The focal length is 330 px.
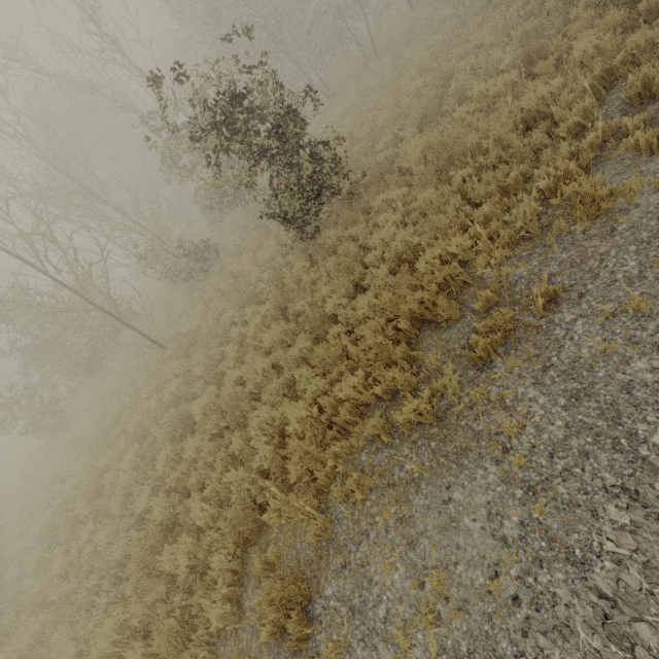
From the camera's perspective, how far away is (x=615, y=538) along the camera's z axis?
2537 millimetres

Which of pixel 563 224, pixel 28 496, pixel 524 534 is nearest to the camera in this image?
pixel 524 534

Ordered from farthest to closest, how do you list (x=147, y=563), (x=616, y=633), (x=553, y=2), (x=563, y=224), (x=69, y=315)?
(x=69, y=315)
(x=553, y=2)
(x=147, y=563)
(x=563, y=224)
(x=616, y=633)

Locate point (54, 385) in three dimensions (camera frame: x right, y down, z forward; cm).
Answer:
(-1554, 317, 1859)

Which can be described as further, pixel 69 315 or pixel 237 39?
pixel 237 39

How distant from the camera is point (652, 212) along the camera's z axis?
149 inches

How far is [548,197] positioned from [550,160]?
790 mm

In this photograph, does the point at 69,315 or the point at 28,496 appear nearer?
the point at 28,496

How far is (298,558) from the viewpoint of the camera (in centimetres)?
423

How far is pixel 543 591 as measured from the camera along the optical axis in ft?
8.63

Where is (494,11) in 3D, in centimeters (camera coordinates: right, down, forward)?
(543, -1045, 1084)

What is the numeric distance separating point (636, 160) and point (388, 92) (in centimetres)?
1062

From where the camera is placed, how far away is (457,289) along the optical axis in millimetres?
4672

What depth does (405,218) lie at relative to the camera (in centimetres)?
703

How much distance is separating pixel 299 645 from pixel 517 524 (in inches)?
103

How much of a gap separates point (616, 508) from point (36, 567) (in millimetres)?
13516

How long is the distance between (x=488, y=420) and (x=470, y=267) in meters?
2.64

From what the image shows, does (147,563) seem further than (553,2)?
No

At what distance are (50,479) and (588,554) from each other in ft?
52.2

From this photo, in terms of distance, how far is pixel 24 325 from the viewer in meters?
15.3

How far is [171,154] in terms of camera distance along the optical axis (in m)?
14.6

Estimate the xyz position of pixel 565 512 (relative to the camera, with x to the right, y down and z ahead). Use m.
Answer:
(2.02, 1.56, 2.81)

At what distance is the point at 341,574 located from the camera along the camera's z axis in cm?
376
